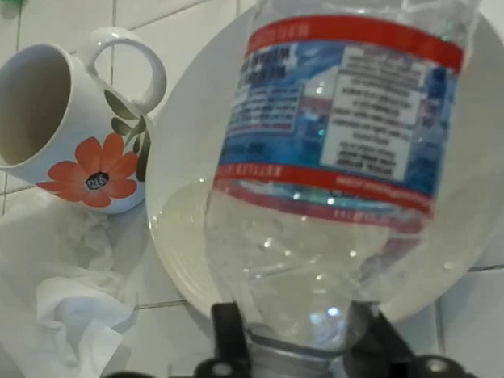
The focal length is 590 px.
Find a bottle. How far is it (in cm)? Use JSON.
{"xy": [325, 182], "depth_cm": 13.6}
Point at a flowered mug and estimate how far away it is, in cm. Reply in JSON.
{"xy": [64, 136], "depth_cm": 33.9}
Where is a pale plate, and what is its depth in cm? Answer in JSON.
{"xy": [487, 146], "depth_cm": 28.4}
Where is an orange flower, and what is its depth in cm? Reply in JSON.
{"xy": [92, 181], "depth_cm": 37.5}
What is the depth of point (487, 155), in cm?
28.3
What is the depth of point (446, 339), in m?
0.297
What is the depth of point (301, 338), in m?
0.148
